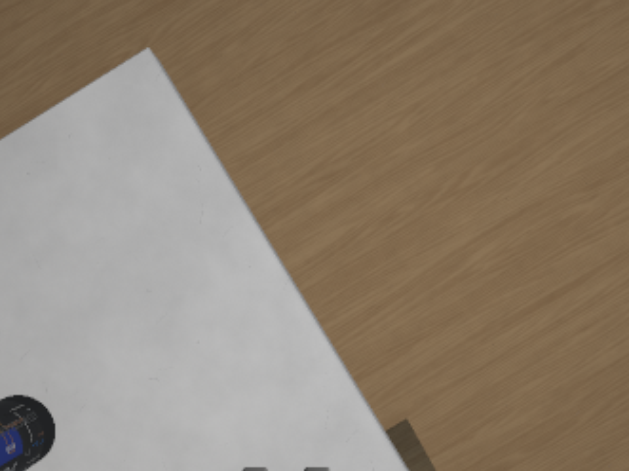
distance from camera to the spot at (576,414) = 46 in
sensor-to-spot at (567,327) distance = 47 in
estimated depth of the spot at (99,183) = 15 in
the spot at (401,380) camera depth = 47 in
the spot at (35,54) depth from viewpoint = 51 in
